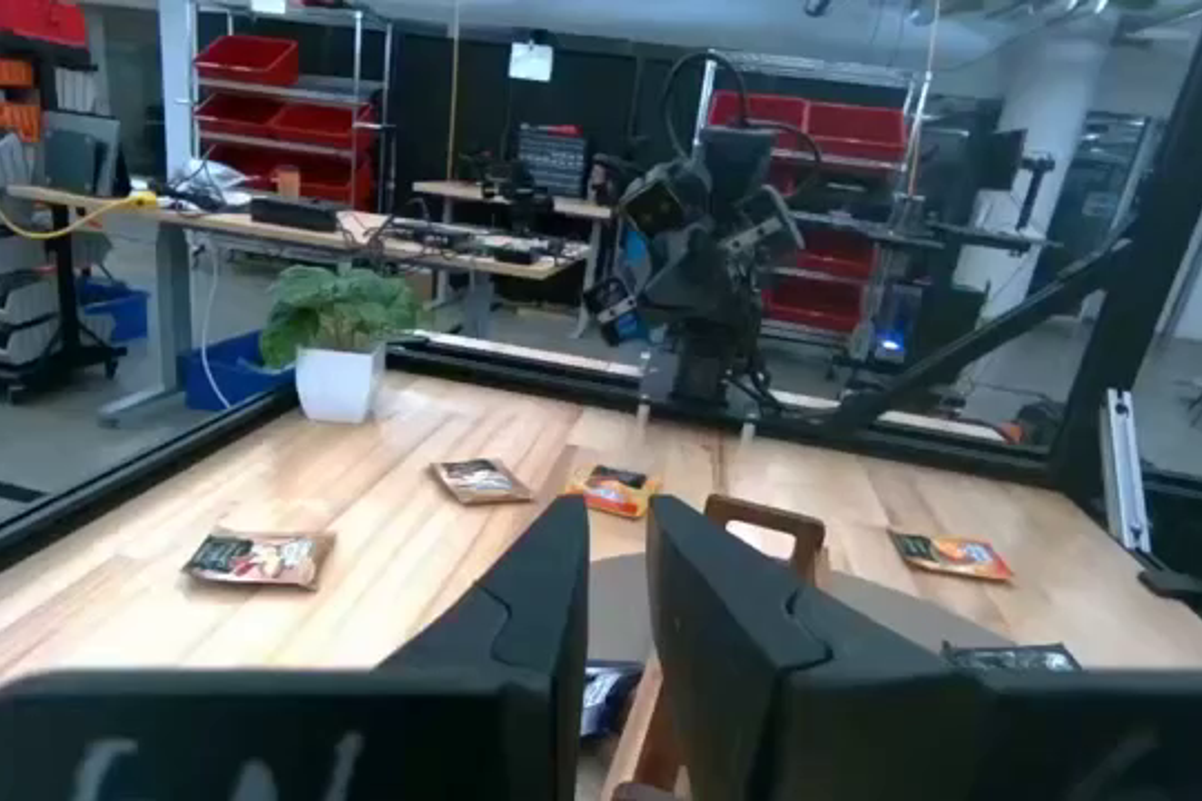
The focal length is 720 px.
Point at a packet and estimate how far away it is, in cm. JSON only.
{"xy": [239, 557], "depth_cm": 41.8}
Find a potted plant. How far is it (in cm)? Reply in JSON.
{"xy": [341, 310], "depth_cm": 59.2}
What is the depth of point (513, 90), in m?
4.544
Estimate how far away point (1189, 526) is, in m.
0.668
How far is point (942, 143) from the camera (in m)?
3.865
